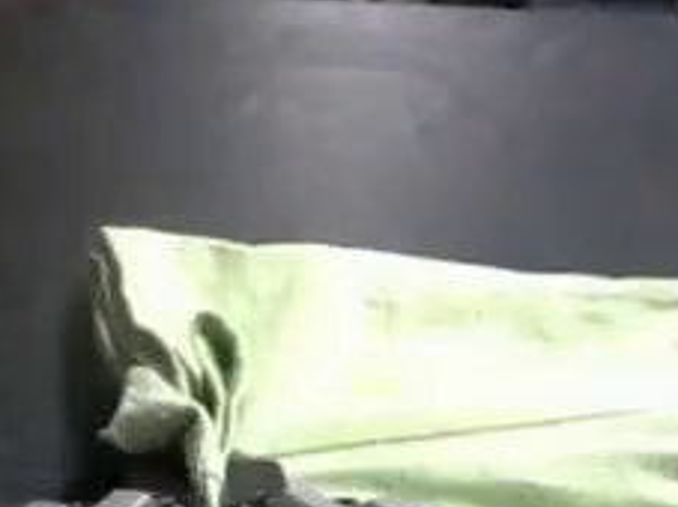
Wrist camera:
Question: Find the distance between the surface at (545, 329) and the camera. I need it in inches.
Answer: 11.9

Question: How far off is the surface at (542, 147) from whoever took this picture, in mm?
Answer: 438

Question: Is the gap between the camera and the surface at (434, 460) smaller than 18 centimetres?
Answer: No.

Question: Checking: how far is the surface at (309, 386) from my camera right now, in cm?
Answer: 27.0

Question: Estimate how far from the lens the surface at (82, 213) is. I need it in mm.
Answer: 332

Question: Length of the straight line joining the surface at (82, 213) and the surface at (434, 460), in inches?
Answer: 5.9

